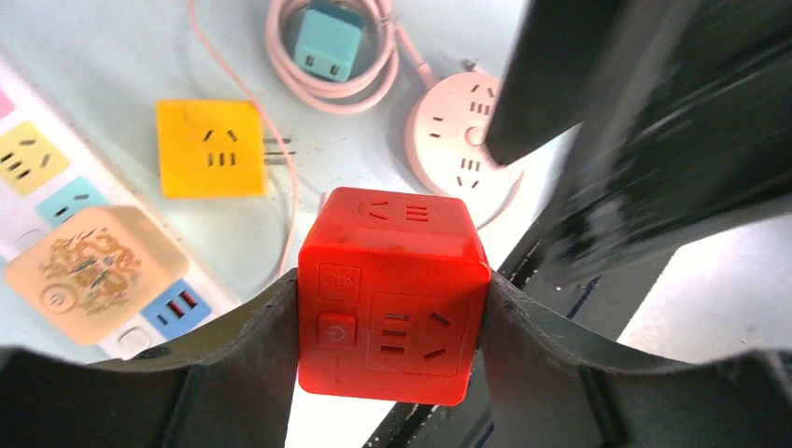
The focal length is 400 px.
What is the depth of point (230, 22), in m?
0.29
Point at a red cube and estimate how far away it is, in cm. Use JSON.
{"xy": [394, 273], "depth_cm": 12.0}
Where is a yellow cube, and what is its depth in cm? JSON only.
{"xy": [210, 133], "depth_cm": 24.0}
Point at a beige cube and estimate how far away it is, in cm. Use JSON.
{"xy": [106, 263], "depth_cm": 20.4}
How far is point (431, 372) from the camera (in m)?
0.13
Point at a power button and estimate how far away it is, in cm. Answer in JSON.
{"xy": [336, 324], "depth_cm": 12.5}
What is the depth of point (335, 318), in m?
0.12
